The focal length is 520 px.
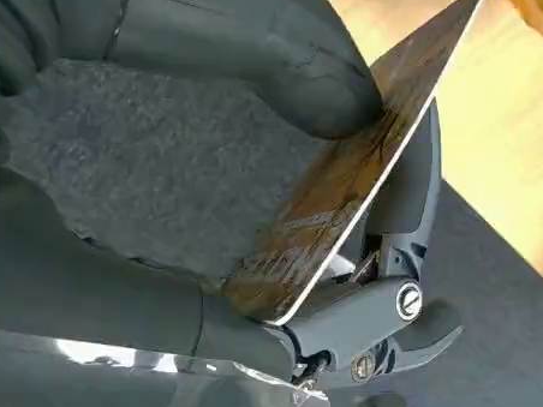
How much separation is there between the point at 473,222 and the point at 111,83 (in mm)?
1043

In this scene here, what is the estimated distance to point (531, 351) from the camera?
7.073 feet

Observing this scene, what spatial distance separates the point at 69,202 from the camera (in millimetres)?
1265

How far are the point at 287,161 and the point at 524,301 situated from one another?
119.7 cm

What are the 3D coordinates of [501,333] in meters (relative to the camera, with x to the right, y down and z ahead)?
(0.928, 0.529, 1.996)

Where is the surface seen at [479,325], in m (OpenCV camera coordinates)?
(0.804, 0.477, 1.923)

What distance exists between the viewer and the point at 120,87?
108.7 centimetres

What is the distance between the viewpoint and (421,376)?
6.872 feet

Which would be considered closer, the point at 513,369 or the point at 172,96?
the point at 172,96

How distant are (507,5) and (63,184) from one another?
1119 mm

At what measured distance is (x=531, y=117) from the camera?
33.2 centimetres

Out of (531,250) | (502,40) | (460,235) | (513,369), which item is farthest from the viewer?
(513,369)

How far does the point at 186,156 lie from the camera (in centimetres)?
122.1

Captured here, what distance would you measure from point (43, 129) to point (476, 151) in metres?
0.99

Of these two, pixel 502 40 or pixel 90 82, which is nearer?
pixel 502 40

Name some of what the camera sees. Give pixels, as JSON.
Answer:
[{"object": "card", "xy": [360, 159]}]

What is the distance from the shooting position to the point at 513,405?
2505 millimetres

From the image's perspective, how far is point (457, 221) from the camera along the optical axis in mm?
1461
